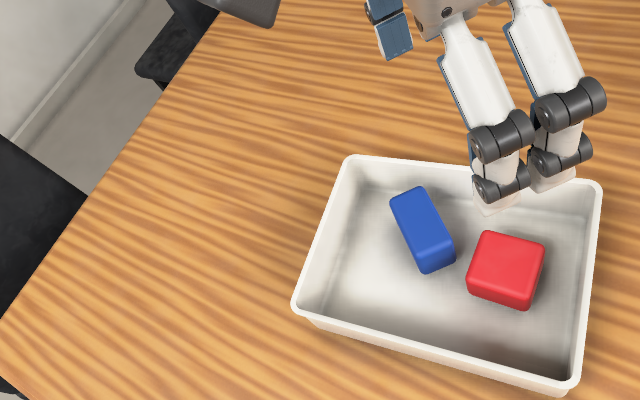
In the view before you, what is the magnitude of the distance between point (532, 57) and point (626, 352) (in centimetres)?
45.7

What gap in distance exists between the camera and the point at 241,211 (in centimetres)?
77.3

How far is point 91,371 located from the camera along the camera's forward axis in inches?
28.13

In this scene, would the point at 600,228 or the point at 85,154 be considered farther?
the point at 85,154

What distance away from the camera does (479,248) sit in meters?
0.559

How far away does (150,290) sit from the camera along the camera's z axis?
2.473 ft

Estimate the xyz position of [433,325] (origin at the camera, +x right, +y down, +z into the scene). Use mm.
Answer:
(137, 151, 581)

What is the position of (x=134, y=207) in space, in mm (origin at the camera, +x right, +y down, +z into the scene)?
(-331, 13, 859)

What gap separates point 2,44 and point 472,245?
100.20 inches

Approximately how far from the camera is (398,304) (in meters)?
0.608

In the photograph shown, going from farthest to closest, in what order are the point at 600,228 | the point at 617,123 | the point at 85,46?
the point at 85,46 → the point at 617,123 → the point at 600,228

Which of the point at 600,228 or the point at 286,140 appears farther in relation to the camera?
the point at 286,140

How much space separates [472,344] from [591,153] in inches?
15.77

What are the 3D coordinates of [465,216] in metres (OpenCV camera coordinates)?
(0.193, 0.022, 0.638)

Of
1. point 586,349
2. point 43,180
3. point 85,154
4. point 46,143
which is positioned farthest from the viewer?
point 46,143

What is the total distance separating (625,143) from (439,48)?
32.5 cm

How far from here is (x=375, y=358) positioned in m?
0.588

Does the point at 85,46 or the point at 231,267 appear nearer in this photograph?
the point at 231,267

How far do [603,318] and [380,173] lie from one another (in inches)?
12.30

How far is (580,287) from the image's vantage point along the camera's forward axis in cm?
51.6

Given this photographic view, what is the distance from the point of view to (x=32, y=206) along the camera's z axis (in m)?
1.055

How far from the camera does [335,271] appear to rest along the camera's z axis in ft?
2.162

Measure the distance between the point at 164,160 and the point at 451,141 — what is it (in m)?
0.517
